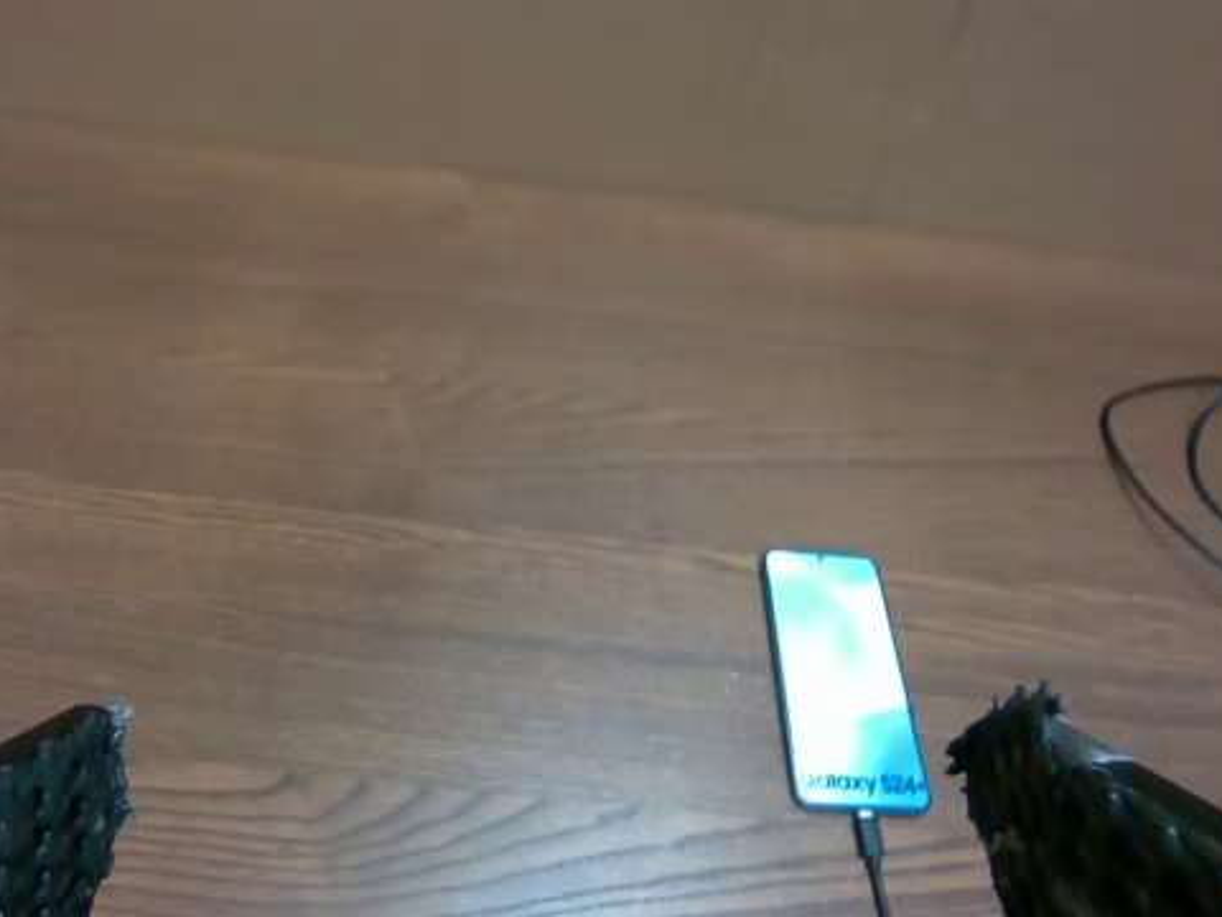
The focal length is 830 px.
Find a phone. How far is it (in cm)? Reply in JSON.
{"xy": [841, 678], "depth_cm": 48.6}
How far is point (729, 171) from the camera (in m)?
0.742
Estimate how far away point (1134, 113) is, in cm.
67.9
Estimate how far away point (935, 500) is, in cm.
58.3
